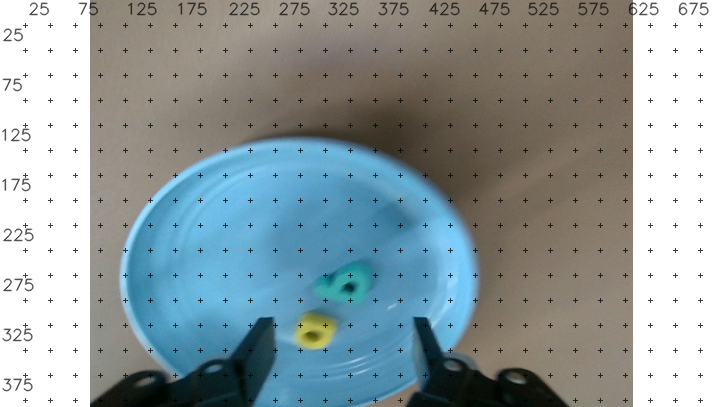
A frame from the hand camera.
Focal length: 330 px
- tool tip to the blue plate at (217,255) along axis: 0.027 m.
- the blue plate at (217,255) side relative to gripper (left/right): Left.
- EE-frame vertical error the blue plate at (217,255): Up: 0.032 m.
